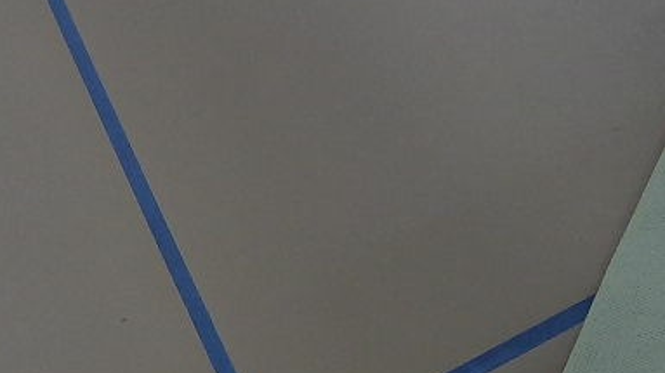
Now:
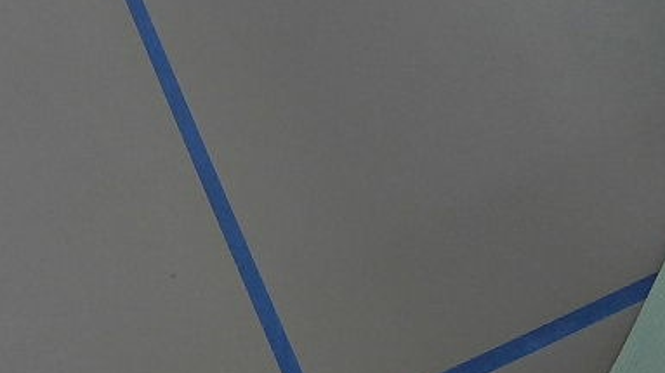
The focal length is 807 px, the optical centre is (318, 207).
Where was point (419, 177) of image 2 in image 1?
[361, 211]
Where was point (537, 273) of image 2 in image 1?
[478, 300]
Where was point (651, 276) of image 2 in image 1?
[590, 298]
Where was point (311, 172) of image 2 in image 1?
[256, 211]
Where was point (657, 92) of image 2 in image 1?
[588, 117]
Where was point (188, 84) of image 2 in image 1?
[134, 129]
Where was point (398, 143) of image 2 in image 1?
[340, 178]
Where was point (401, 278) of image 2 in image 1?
[347, 311]
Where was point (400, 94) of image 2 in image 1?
[340, 130]
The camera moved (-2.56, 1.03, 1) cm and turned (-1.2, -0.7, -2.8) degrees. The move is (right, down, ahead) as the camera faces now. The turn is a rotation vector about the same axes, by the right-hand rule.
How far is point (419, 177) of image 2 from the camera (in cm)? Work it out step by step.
Same point in image 1: (361, 211)
Lens distortion: small
Corrected for the turn = (361, 211) rotated by (1.2, 0.7, 2.8) degrees = (371, 196)
Shift in x = 371 - 419 = -48 px
Pixels from centre = 371 - 318 = 53 px
Depth = (focal length * move right - pixels from centre * move ahead) / shift = (807 * (-2.56) - 53 * 1) / (-48) = (-2065.92 - 53) / (-48) = -2118.92 / (-48) = 44.1 cm
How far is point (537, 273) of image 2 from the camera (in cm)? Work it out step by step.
Same point in image 1: (478, 300)
Lens distortion: small
Corrected for the turn = (478, 300) rotated by (1.2, 0.7, 2.8) degrees = (484, 291)
Shift in x = 484 - 537 = -53 px
Pixels from centre = 484 - 318 = 166 px
Depth = (focal length * move right - pixels from centre * move ahead) / shift = (807 * (-2.56) - 166 * 1) / (-53) = (-2065.92 - 166) / (-53) = -2231.92 / (-53) = 42.1 cm
